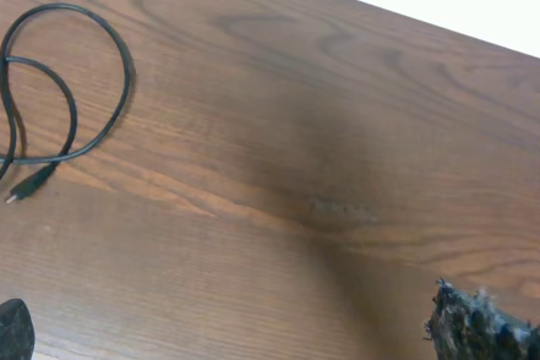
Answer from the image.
the small plug at pixel (34,181) separation from fingertips: 36.2 cm.
